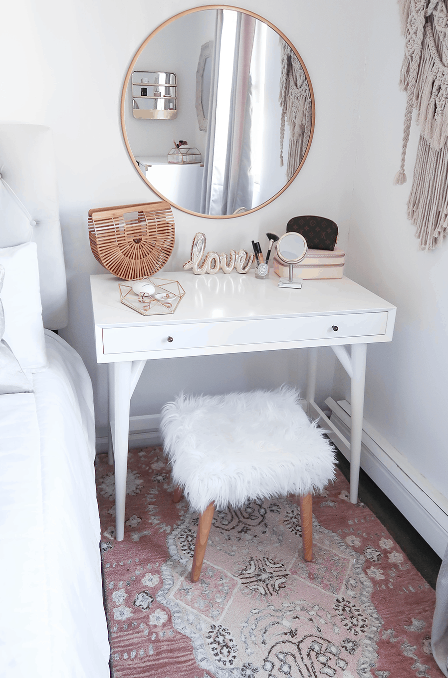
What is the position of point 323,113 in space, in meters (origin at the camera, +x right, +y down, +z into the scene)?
(0.38, -0.86, 2.03)

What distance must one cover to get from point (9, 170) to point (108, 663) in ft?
4.54

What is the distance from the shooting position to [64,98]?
69.2 inches

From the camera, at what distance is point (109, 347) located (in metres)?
1.52

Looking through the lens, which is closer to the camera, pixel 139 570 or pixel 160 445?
pixel 139 570

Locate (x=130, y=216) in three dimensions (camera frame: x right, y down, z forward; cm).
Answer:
(-33, -43, 188)

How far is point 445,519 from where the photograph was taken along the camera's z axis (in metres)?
1.70

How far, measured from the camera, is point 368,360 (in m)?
2.18

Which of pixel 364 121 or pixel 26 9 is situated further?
pixel 364 121

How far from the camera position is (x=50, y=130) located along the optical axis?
169 cm

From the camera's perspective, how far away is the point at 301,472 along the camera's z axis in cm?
151

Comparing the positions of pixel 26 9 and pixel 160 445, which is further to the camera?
pixel 160 445

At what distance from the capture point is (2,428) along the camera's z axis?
1.22 meters

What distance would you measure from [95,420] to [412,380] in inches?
48.9

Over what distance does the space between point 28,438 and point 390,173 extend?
1.50 m

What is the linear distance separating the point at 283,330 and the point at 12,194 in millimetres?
957

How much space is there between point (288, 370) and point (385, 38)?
4.36 ft

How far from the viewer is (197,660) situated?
137 cm

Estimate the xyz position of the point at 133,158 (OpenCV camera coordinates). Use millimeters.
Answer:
(-319, -637, 1872)

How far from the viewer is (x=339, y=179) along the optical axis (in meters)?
2.13

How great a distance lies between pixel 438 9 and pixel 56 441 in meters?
1.59
